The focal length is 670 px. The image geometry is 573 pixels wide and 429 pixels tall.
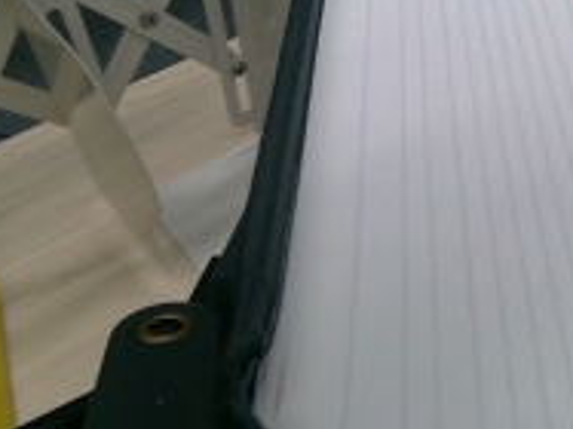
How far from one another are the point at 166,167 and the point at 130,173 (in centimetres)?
13.6

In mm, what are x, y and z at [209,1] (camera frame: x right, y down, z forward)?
(-36, -102, 323)

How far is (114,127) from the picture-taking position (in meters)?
0.238

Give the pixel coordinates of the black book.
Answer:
[504,216]

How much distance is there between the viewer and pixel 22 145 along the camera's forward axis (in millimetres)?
419

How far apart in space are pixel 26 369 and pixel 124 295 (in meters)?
0.053

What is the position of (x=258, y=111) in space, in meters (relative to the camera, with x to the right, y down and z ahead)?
(-0.015, -0.059, 0.388)

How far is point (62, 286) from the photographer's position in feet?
1.158

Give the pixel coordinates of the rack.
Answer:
(90, 47)

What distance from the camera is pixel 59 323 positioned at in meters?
0.340

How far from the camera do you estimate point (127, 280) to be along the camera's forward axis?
1.155ft

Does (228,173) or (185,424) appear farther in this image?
(228,173)

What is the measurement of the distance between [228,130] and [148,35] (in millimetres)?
102

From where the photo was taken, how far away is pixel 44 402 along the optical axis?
315 millimetres

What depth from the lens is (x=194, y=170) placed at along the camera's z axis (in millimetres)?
393

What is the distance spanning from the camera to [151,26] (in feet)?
1.045

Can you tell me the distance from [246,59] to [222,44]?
0.66 inches
